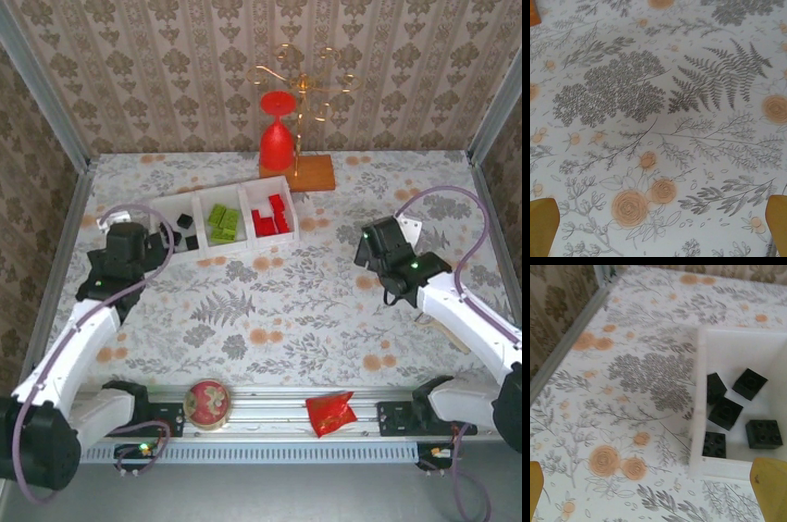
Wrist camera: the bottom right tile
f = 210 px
The depth at the black legos at x=735, y=406 is 27 cm.
From the image, the width of the black legos at x=735, y=406 is estimated at 3 cm.
